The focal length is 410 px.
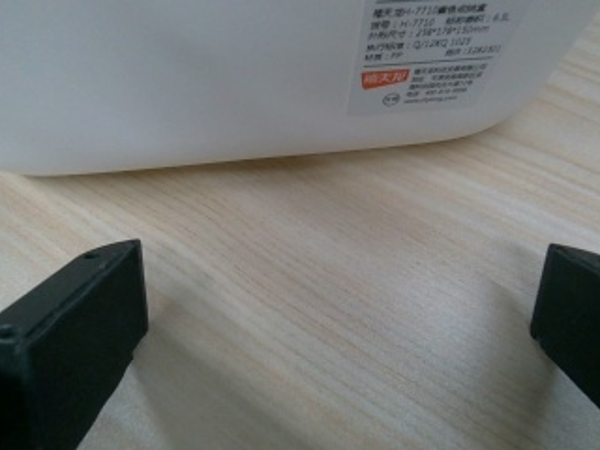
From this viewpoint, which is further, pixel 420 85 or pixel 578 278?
pixel 420 85

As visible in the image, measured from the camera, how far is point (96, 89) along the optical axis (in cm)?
10.3

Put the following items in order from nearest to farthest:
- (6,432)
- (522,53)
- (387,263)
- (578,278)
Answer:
(6,432), (578,278), (522,53), (387,263)

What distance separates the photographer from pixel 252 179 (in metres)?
0.147

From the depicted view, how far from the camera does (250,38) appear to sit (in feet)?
0.301

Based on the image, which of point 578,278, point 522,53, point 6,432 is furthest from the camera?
point 522,53

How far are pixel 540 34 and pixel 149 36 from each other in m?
0.092

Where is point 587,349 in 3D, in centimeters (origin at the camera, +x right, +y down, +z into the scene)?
(5.6, 2.4, 8.0)

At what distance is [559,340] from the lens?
0.087 metres

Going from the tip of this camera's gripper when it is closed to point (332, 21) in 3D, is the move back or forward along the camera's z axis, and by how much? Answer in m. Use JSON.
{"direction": "back", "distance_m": 0.023}

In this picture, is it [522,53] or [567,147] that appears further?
[567,147]

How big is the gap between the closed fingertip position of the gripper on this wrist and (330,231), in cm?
2.5

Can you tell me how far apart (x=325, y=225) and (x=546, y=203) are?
7.5 centimetres

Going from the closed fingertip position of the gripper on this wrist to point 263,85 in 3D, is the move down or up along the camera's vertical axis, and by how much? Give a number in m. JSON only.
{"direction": "up", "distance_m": 0.043}

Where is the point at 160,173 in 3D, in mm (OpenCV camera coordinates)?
(-52, -19, 151)

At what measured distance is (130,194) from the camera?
147 mm

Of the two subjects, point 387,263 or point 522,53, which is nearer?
point 522,53

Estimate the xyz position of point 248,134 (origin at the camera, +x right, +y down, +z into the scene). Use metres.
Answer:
(-0.016, -0.027, 0.123)

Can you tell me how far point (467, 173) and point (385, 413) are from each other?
85mm

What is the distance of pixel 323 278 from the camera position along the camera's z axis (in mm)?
130

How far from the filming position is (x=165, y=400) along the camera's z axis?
117mm

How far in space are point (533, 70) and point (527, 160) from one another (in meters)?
0.044

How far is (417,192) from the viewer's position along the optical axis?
141mm

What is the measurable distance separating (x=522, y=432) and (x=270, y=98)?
0.114 metres

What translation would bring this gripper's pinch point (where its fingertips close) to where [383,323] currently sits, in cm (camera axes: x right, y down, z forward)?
(1.7, 2.3, 1.1)

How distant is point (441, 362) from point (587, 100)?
116mm

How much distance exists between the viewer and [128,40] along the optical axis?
0.091m
